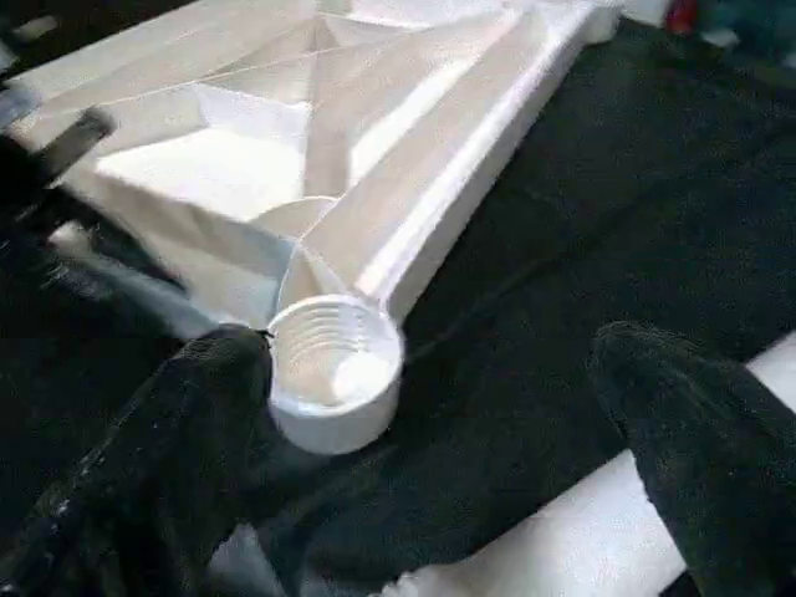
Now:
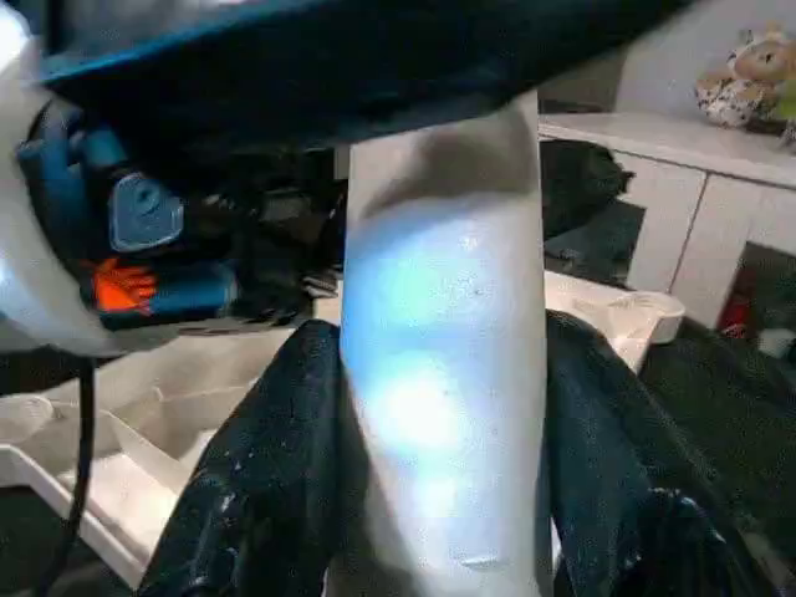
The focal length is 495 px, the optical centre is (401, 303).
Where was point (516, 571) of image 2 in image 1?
out of view
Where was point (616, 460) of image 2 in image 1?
on the gripper
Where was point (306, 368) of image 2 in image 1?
on the gripper
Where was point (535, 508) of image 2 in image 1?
out of view
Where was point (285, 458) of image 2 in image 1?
on the gripper
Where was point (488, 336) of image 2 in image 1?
out of view
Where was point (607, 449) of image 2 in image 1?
on the gripper
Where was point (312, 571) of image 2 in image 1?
on the gripper
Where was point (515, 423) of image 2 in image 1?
out of view
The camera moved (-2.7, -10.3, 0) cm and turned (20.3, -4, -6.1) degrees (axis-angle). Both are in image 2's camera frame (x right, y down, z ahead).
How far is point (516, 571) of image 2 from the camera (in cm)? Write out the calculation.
In image 1: out of view, so can't triangulate
Estimated depth ≈ 8.1 cm
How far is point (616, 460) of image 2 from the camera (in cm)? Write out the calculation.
In image 1: it moves with the camera, so can't triangulate
Estimated depth ≈ 6.8 cm
